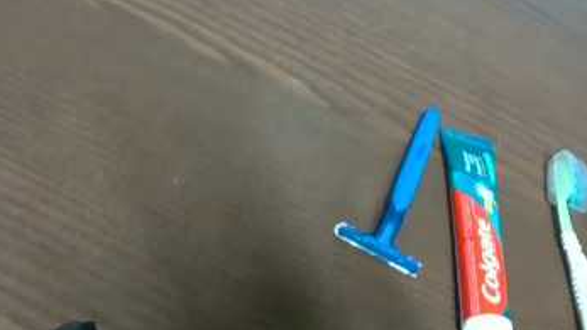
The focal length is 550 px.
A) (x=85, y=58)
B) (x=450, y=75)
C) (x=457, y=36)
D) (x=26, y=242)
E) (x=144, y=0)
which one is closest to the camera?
(x=26, y=242)

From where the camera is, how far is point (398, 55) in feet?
1.193

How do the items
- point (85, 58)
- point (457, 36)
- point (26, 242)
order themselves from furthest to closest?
point (457, 36) > point (85, 58) > point (26, 242)

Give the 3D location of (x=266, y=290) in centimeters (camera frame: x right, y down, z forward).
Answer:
(-1.1, 5.3, 23.8)

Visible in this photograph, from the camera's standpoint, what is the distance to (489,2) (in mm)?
441

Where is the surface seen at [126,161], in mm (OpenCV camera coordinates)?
(-75, -2, 260)

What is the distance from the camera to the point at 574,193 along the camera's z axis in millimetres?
309

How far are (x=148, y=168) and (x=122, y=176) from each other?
0.012 metres

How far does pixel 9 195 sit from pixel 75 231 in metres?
0.031

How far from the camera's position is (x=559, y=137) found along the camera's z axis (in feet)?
1.161

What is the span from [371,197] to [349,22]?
0.144 meters

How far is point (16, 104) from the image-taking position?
0.264m

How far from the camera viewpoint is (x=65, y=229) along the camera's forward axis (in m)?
0.233

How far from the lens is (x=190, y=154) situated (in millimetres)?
271

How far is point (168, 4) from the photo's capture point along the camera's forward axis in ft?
1.096

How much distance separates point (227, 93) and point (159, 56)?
4.2 centimetres

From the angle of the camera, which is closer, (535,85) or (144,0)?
(144,0)

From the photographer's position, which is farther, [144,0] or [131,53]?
[144,0]

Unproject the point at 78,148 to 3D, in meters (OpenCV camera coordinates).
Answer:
(-0.096, -0.008, 0.258)

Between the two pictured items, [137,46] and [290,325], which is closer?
[290,325]

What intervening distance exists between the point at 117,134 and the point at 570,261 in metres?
0.242

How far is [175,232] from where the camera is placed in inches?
9.60

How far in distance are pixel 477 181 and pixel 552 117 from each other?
0.120 meters
